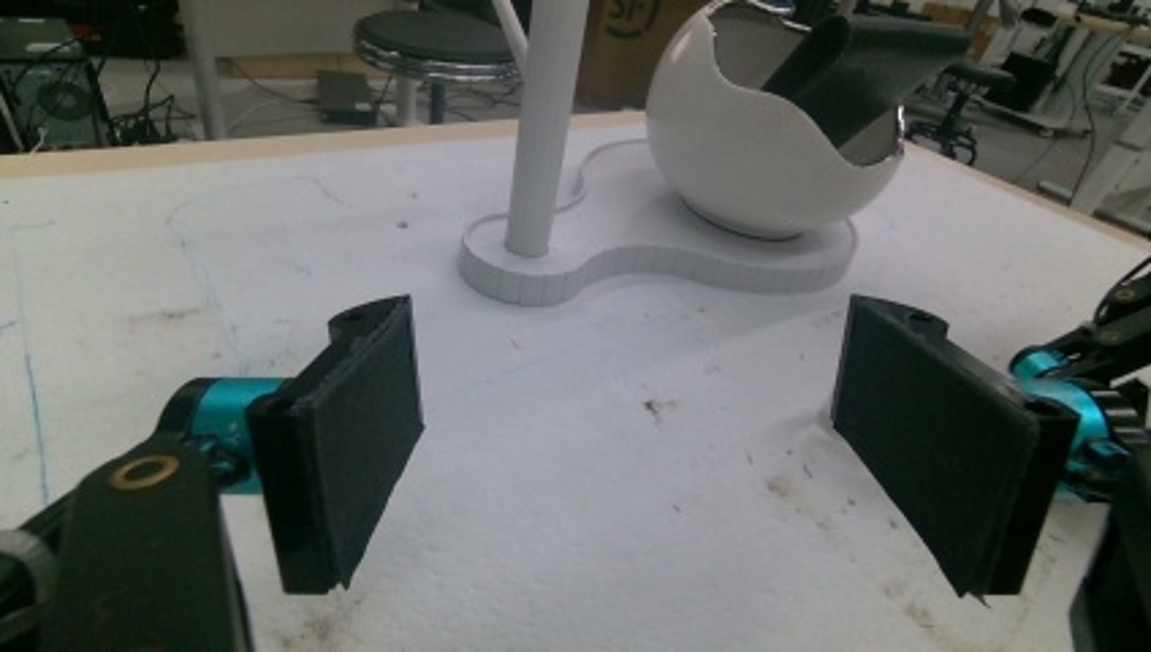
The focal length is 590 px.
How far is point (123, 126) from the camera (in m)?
1.578
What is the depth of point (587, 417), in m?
0.209
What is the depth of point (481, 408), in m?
0.203
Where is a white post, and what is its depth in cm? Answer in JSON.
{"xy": [549, 137], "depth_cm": 23.4}
